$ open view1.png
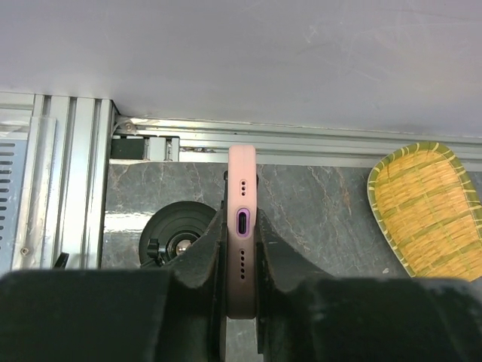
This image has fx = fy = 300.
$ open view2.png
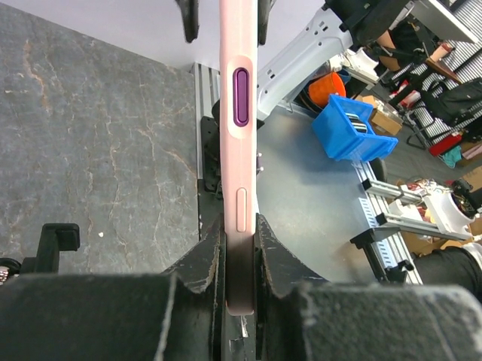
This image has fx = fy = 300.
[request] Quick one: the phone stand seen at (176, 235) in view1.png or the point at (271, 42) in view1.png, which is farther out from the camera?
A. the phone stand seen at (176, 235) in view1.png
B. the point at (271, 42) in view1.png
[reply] A. the phone stand seen at (176, 235) in view1.png
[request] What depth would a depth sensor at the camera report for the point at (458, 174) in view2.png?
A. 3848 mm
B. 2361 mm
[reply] A. 3848 mm
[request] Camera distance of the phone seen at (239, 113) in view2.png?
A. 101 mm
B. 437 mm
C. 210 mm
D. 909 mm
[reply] A. 101 mm
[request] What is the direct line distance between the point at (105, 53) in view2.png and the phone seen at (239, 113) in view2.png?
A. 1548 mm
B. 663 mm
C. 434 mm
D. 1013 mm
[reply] B. 663 mm
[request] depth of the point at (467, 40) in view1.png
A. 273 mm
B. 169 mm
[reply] A. 273 mm
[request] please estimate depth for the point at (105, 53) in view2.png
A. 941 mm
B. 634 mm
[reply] B. 634 mm
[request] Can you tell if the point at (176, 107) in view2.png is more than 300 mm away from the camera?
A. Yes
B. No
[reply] A. Yes
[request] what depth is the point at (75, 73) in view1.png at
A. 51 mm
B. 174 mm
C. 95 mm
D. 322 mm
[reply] D. 322 mm
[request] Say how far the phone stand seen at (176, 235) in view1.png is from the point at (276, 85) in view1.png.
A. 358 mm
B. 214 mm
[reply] B. 214 mm
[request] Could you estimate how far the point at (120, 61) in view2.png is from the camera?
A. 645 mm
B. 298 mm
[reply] A. 645 mm
